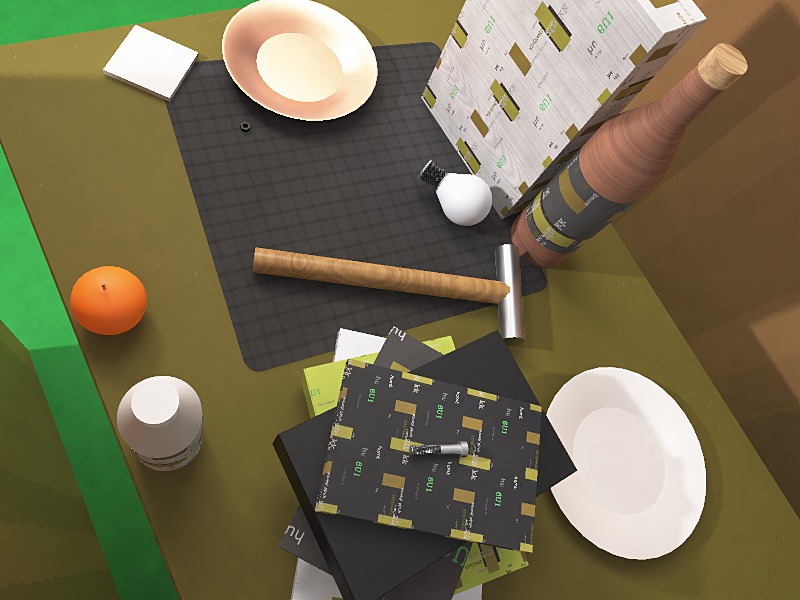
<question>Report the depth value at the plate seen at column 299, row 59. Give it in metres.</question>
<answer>0.722 m.</answer>
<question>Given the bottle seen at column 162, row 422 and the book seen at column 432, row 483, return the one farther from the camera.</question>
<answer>The book.</answer>
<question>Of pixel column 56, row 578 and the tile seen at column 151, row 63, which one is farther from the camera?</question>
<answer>Pixel column 56, row 578.</answer>
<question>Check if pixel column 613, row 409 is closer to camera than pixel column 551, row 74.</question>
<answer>Nope.</answer>
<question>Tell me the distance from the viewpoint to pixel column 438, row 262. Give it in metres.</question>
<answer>0.677 m.</answer>
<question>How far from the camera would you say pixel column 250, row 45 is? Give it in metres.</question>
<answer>0.704 m.</answer>
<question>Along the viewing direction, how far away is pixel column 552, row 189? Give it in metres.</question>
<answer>0.632 m.</answer>
